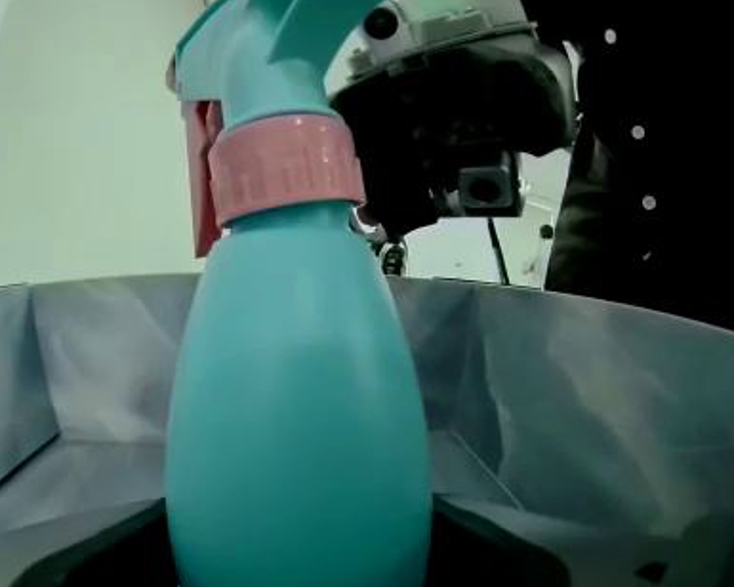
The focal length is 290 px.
Not the pixel distance, the real one: how far is pixel (210, 305) from pixel (98, 345)? [m]
~0.184 m
does the camera sit more than 0.6 m from pixel (174, 168)
Yes
Looking at this photo, what's the depth of pixel (107, 465)? [m]
~0.125 m
depth from camera for pixel (210, 305)
[m]
~0.059 m
From the camera's viewpoint, is pixel (119, 345) closer in than pixel (67, 193)?
Yes
Depth of pixel (98, 345) from the viewer? [m]
~0.150 m
